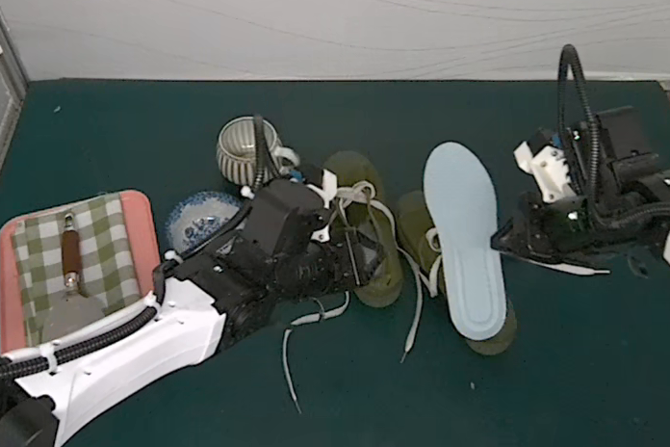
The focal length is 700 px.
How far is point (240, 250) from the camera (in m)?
0.667
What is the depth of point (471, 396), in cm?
89.7
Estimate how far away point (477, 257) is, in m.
0.830
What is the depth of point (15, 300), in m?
0.973
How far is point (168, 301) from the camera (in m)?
0.579
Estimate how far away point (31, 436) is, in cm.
42.4
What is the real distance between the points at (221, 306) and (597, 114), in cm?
38.8
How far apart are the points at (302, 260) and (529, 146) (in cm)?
29.4
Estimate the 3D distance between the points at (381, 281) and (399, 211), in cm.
13.3
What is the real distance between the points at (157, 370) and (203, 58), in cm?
76.0
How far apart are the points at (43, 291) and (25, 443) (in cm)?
59.6
